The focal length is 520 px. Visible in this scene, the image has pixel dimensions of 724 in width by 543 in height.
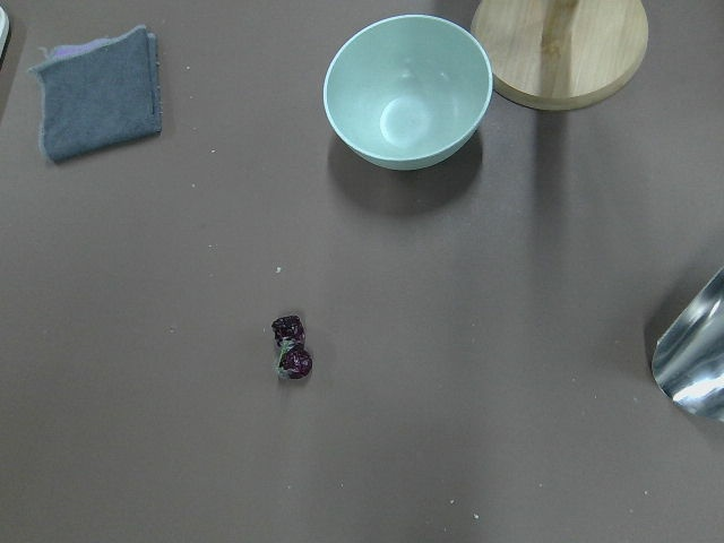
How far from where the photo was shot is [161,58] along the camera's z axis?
0.536 m

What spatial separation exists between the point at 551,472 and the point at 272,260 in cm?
27.5

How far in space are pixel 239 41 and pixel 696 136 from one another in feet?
1.392

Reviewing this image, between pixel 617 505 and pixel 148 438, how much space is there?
359mm

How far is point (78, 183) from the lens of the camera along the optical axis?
1.678 feet

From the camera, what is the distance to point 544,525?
0.365 metres

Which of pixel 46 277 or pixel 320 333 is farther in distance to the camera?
pixel 46 277

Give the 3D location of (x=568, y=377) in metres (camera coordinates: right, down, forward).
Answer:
(0.152, 0.080, 0.388)

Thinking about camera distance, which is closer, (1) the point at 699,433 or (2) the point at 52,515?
(1) the point at 699,433

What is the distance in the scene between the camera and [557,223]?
42.1cm

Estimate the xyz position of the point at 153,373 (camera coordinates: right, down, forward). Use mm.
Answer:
(-179, 88, 445)

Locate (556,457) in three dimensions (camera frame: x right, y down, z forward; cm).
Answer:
(13.8, 13.5, 37.5)

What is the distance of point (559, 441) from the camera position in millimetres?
377

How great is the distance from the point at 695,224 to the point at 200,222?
1.347ft

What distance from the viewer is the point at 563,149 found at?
0.436m

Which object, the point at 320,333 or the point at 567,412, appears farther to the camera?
the point at 320,333

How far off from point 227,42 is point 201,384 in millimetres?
337

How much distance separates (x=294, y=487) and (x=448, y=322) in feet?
0.568

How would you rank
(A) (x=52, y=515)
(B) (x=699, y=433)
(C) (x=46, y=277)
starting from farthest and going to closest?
(C) (x=46, y=277) → (A) (x=52, y=515) → (B) (x=699, y=433)

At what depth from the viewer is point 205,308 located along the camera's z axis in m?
0.453

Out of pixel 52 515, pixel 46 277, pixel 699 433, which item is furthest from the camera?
pixel 46 277

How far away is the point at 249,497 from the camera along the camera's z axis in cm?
40.4

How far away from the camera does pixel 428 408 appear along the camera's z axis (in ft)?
1.309
